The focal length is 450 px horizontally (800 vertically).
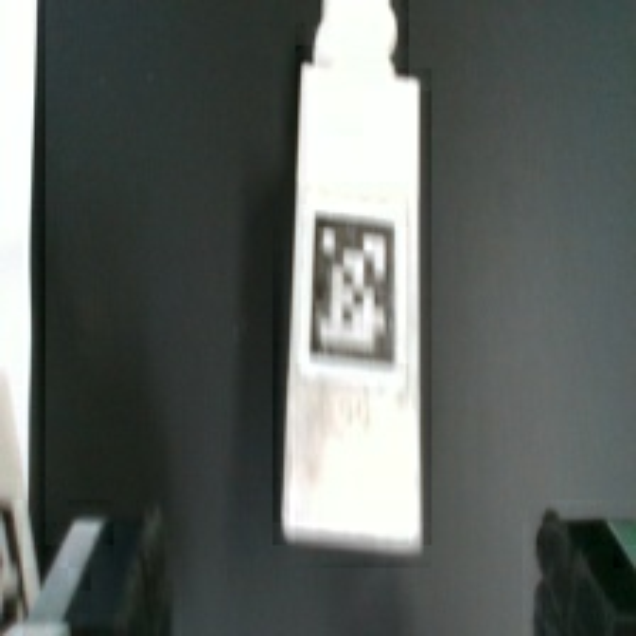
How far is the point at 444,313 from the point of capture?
0.136 m

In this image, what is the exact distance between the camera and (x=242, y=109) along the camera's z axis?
14.3 cm

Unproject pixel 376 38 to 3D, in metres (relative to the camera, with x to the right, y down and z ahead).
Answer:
(0.014, -0.041, 0.120)

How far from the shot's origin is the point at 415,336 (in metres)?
0.101

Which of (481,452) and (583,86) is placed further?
(583,86)

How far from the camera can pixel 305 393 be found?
0.098 m

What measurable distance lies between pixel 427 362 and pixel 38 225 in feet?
0.385

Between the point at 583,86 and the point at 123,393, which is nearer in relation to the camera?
the point at 123,393

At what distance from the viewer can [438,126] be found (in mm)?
146

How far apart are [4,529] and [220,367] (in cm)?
5.7

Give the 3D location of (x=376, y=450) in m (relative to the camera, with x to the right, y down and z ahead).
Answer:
(0.012, 0.017, 0.097)

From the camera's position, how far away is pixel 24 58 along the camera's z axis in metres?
0.140

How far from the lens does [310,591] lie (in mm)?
121

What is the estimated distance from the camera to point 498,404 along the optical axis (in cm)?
13.3

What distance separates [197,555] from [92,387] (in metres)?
0.040

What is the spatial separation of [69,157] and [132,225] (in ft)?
0.076

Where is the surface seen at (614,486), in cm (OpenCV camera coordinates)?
(8.5, 2.9, 13.1)

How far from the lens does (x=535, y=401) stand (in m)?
0.134

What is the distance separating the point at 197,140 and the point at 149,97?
0.057 ft

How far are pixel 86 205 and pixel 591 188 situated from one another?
0.520ft
